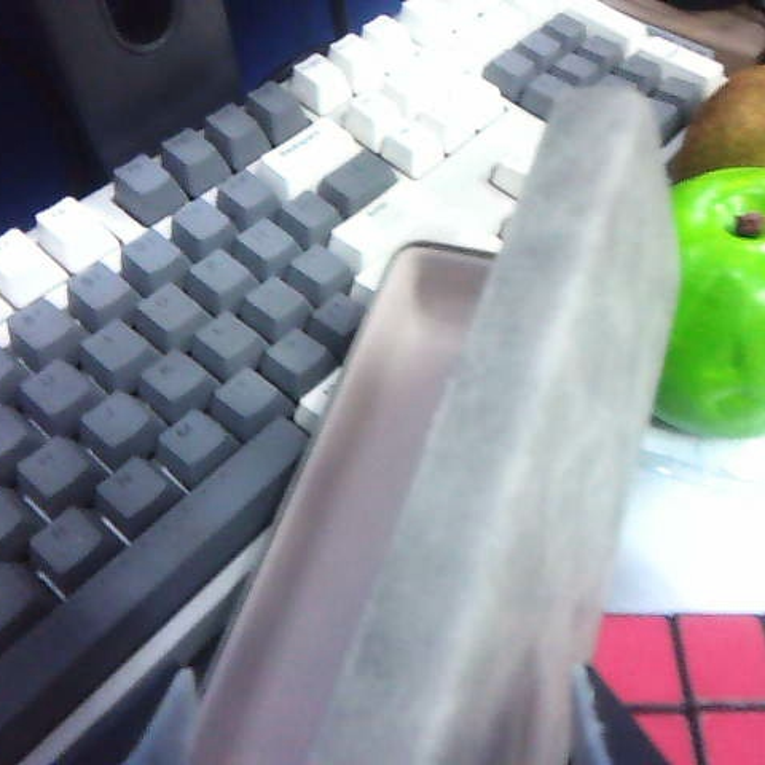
Along the gripper's forward direction, how far do the fingertips have left to the keyboard @ [166, 335]? I need it in cm. Return JSON.
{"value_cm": 12}
Is the case @ [515, 480] on the gripper's right or left side? Return JSON.
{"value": "right"}
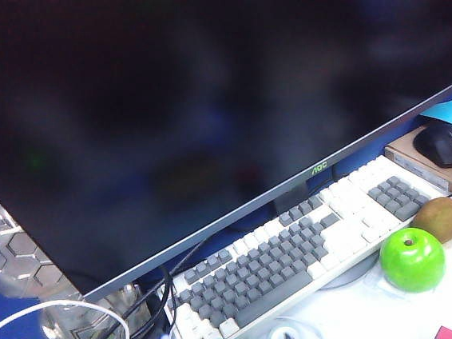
Along the gripper's forward direction, how far do the fingertips have left to the keyboard @ [299, 249]? I need it in cm. Return JSON.
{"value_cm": 36}
Is the keyboard @ [299, 249] on the gripper's right or left side? Return JSON.
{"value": "right"}
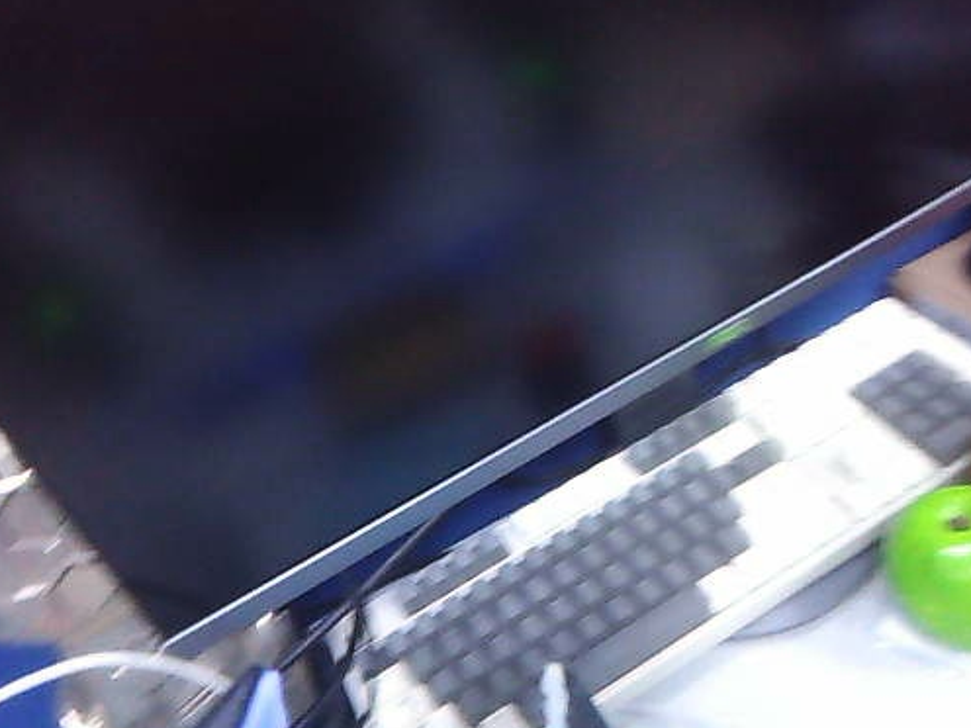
Along the gripper's forward direction, how far do the fingertips have left to the monitor @ [345, 145]? I need it in cm. Return JSON.
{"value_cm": 25}
Is the monitor @ [345, 145] on the gripper's right or left side? Return JSON.
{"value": "left"}
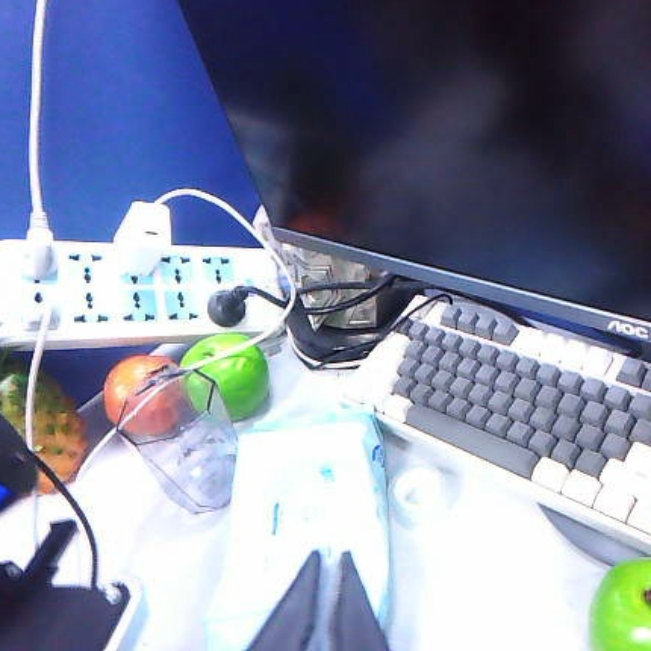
Along the gripper's forward direction, how far do the fingertips have left to the keyboard @ [612, 447]? I need it in cm. Return JSON.
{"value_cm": 30}
Is the keyboard @ [612, 447] on the gripper's right or left side? Return JSON.
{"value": "right"}
